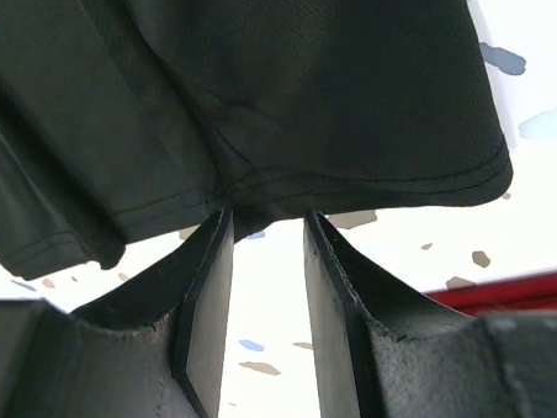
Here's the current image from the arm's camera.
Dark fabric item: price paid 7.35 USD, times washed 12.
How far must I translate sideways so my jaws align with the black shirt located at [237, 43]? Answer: 0.4 inches left
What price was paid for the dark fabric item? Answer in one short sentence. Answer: The price paid was 7.35 USD.
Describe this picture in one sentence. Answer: A gripper with two dark fingers is held over a piece of black fabric with a stitched hem, lying on a white surface with grey, brown and blue spots, with something red at the right.
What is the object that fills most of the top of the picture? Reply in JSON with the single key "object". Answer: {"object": "black cloth"}
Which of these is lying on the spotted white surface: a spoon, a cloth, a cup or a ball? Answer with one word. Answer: Cloth
